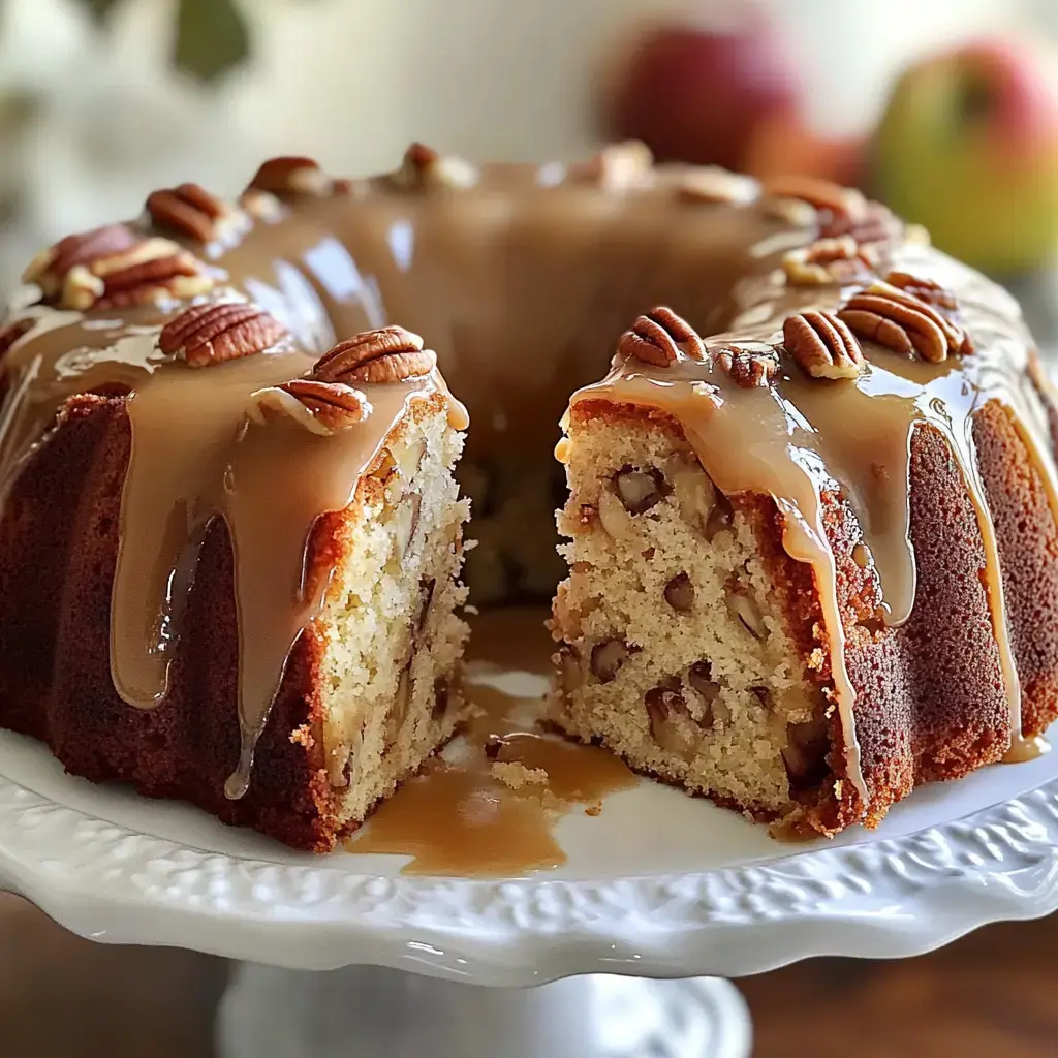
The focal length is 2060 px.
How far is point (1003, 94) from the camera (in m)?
0.62
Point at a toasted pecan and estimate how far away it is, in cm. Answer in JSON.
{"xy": [219, 334], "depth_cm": 44.3}
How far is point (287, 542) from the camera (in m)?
0.41
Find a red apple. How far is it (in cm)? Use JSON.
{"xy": [702, 91], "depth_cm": 66.5}
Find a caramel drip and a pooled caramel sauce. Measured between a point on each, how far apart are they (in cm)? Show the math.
Caramel drip: pixel (251, 519), depth ≈ 40.8 cm
Pooled caramel sauce: pixel (475, 791), depth ≈ 43.8 cm
Gap in the image plane ≈ 7.3 cm
Depth gap = 43.8 − 40.8 = 3.0 cm
Straight-line distance = √(gap in the image plane² + depth gap²) = √(7.3² + 3.0²) = 7.9 cm
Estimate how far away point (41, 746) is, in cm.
44.4
